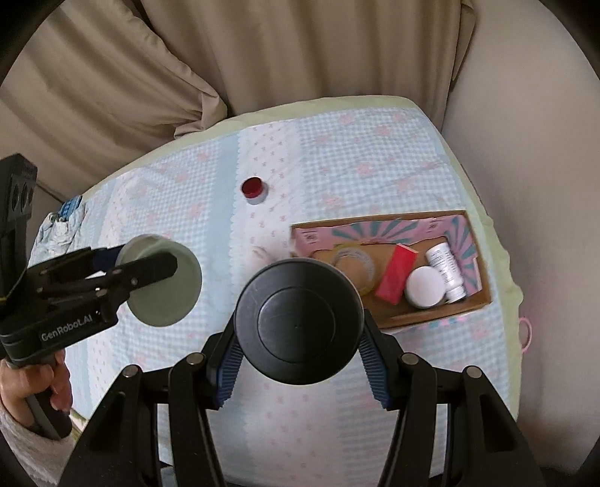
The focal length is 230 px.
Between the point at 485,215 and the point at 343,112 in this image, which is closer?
the point at 485,215

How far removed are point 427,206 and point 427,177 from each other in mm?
85

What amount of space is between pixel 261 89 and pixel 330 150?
39.9 centimetres

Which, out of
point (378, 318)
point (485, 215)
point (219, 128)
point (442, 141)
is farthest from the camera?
point (219, 128)

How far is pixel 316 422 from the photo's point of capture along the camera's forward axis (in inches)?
12.91

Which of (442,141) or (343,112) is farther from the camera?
(343,112)

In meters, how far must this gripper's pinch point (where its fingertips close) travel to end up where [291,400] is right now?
0.319

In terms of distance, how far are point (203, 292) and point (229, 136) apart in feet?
1.578

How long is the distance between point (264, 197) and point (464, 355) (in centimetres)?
54.1

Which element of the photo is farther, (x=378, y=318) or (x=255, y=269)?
(x=255, y=269)

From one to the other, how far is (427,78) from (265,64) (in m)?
0.577

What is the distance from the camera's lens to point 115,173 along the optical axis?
73.6 cm

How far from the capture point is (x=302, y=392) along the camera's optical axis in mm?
356

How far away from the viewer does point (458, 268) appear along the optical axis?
345mm

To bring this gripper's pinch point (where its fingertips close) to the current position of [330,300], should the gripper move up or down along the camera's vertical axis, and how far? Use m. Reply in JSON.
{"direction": "up", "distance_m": 0.019}

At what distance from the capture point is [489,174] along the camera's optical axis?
1.720 feet

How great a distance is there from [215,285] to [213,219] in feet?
0.540

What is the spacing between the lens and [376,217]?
349mm

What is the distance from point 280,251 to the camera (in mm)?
462

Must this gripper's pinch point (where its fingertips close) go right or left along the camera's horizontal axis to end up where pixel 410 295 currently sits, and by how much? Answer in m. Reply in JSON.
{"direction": "right", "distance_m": 0.177}

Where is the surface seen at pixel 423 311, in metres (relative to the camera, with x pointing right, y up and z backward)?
(0.203, -0.094, -0.332)

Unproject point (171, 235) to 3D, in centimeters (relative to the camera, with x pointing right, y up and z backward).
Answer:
(-33.8, 5.1, -52.9)

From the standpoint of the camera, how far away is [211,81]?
1.832 ft

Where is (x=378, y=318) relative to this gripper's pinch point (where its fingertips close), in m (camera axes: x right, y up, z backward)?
(0.137, -0.076, -0.248)

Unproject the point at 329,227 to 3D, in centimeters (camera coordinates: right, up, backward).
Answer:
(4.8, 4.5, -37.1)

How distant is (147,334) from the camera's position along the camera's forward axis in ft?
1.446

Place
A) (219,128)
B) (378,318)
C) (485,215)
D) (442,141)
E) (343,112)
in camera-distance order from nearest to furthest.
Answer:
(378,318)
(485,215)
(442,141)
(343,112)
(219,128)
